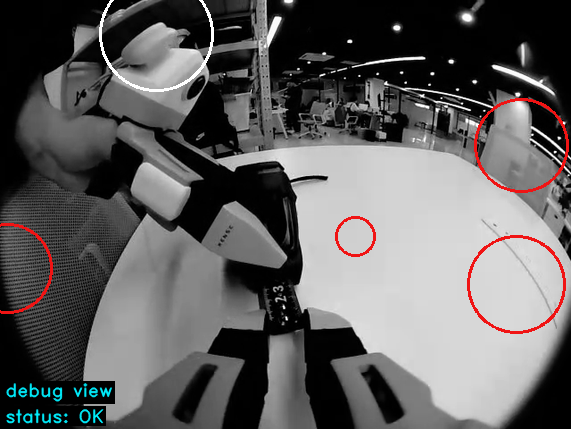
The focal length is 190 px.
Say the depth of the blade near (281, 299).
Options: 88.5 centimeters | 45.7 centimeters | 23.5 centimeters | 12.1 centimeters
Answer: 12.1 centimeters
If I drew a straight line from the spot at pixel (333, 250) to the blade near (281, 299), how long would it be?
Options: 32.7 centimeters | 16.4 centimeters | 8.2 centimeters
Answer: 8.2 centimeters
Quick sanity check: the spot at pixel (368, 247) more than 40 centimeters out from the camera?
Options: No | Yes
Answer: No
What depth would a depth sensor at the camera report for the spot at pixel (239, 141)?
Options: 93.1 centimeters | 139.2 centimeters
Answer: 93.1 centimeters
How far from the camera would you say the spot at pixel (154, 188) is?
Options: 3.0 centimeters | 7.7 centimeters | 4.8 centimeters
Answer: 7.7 centimeters
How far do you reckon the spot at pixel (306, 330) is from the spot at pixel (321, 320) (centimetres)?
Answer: 1.0 centimeters.
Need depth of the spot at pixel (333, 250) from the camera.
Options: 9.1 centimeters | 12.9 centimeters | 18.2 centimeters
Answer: 18.2 centimeters
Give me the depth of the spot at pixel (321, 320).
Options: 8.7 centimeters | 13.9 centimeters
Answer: 8.7 centimeters
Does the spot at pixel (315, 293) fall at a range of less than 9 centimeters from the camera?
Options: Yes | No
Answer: No
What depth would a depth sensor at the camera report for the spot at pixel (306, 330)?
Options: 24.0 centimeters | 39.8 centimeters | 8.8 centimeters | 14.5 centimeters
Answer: 8.8 centimeters
